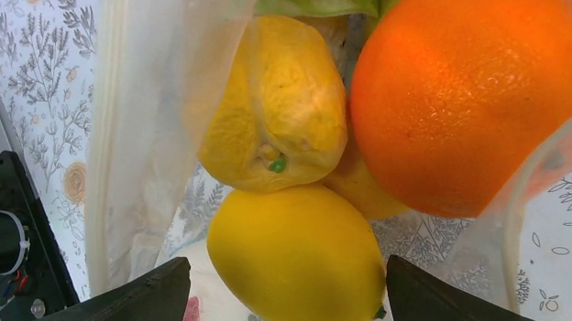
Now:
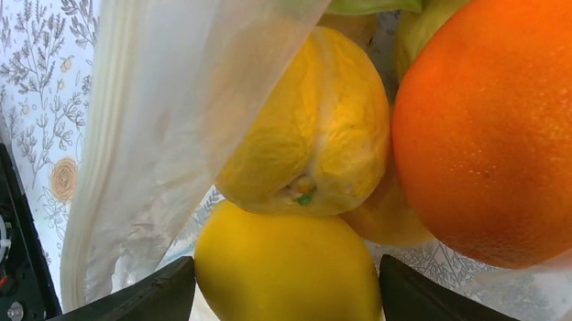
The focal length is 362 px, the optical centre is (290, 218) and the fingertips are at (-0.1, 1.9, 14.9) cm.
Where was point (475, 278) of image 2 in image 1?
[454, 246]
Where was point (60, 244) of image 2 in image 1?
[75, 243]
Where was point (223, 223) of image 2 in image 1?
[228, 210]
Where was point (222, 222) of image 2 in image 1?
[227, 210]
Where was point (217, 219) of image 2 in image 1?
[223, 207]
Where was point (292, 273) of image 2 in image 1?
[291, 244]
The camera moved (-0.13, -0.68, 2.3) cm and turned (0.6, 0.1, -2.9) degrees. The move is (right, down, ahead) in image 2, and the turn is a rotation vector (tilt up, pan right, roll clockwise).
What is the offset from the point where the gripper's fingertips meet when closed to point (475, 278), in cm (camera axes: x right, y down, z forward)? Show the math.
Same point in image 1: (454, 246)
Lens distortion: small
Corrected for the turn = (454, 246) rotated by (-0.6, -0.1, 2.9) degrees = (452, 258)
Shift in x = 452 - 475 = -23 px
Pixels from centre = 452 - 290 = 162 px
Depth = (focal length · move right - pixels from centre · move ahead) / shift = (362 · (-0.13) - 162 · 2.3) / (-23) = (-47.06 - 372.6) / (-23) = -419.66 / (-23) = 18.2 cm
Right of the camera = (x - centre x) · depth / focal length = (475 - 290) · 18.2 / 362 = 9.3 cm
Down from the camera = (y - centre y) · depth / focal length = (278 - 218) · 18.2 / 362 = 3.0 cm
From the fingertips = (right, down, depth) - fingertips = (9.3, 3.0, 18.2) - (-0.1, 1.9, 14.9) = (9.4, 1.1, 3.3) cm
Between the fingers? no
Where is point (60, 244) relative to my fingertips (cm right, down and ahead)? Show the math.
Same point in image 1: (75, 243)
Lens distortion: small, but the point shifts too little to triangulate reliably
Estimated depth ≈ 31.9 cm
Right of the camera ≈ -20.6 cm
Down from the camera ≈ 2.3 cm
From the fingertips = (right, down, depth) - fingertips = (-20.6, 2.3, 31.9) - (-0.1, 1.9, 14.9) = (-20.5, 0.4, 17.0) cm
Between the fingers? no
